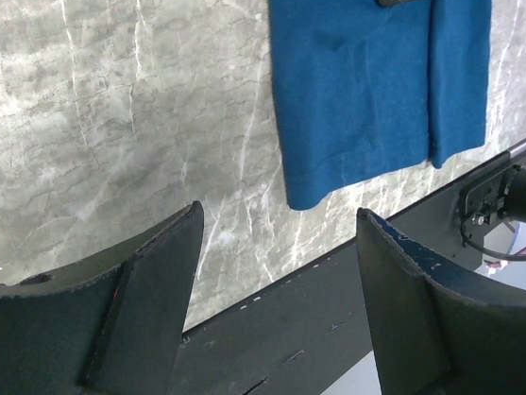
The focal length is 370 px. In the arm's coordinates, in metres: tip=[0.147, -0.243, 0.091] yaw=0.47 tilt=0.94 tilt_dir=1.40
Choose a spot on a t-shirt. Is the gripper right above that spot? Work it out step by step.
T-shirt: pixel (381, 87)
Spot straight below the gripper: (194, 181)
Offset right in the image ≈ 0.153 m
Offset up in the image ≈ 0.059 m
Image right, in the arm's axes = (cos(yaw), sin(yaw)) = (cos(0.47), sin(0.47)) = (0.892, 0.453)
Image up, in the arm's axes = (-sin(yaw), cos(yaw)) = (-0.453, 0.892)
Move = offset right · image right + offset up · image up = 0.153 · (0.892, 0.453) + 0.059 · (-0.453, 0.892) = (0.110, 0.122) m
Goal = tip + move = (0.147, -0.243) + (0.110, 0.122) = (0.257, -0.121) m
Distance to move = √(0.110² + 0.122²) = 0.164 m
Lined up (within 0.02 m)? 0.164 ≥ 0.02, so no
